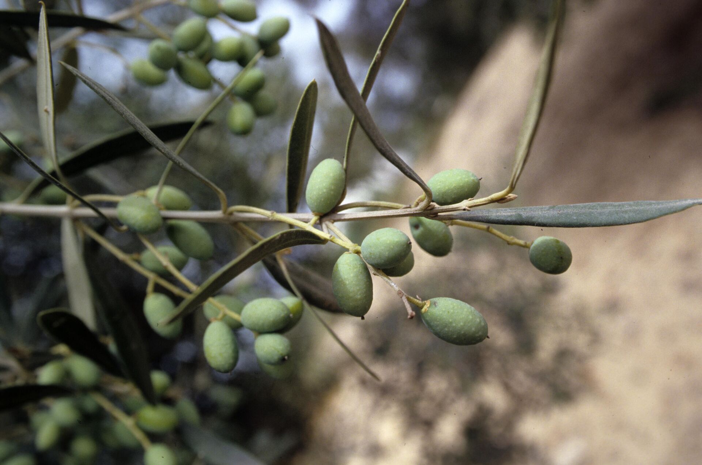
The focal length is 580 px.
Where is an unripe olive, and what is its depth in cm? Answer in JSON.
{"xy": [455, 322], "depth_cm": 16.0}
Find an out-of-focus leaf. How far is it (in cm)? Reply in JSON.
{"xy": [244, 266], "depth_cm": 16.1}
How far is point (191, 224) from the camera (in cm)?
21.9
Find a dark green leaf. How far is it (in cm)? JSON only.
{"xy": [360, 105], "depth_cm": 14.6}
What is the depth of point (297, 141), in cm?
21.0
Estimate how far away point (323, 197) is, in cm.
17.7
